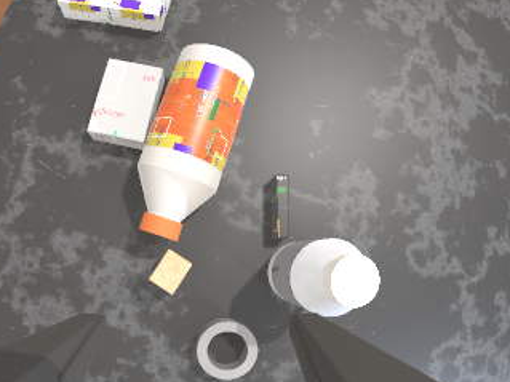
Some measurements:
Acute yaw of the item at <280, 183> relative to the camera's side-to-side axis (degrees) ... 89°
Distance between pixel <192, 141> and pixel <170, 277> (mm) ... 94 mm
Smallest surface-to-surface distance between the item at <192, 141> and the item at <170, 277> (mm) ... 7 mm
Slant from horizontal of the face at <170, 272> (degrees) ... 0°
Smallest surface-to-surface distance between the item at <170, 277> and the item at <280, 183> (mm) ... 69 mm
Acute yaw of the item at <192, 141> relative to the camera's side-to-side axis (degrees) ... 73°
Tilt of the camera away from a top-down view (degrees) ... 13°
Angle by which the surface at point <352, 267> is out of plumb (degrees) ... 90°
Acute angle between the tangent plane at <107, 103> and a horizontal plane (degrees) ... 0°
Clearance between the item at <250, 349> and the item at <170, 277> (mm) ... 40 mm
